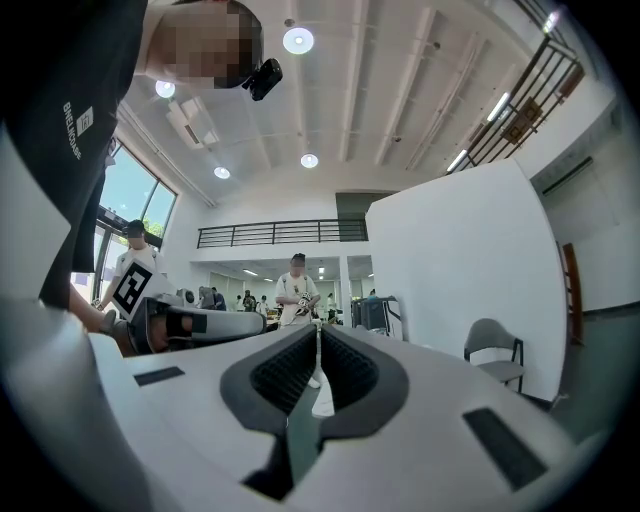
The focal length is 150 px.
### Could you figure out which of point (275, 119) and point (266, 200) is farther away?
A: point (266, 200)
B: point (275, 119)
A

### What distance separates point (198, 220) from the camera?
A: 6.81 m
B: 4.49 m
B

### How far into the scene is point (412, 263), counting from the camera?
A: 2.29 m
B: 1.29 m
A

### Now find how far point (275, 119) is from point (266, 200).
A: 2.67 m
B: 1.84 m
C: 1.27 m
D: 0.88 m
A

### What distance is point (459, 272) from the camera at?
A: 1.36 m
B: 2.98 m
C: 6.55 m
A

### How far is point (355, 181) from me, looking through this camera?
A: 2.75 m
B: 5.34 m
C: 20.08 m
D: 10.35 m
B

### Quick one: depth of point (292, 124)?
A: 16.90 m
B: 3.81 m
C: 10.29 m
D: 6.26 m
B

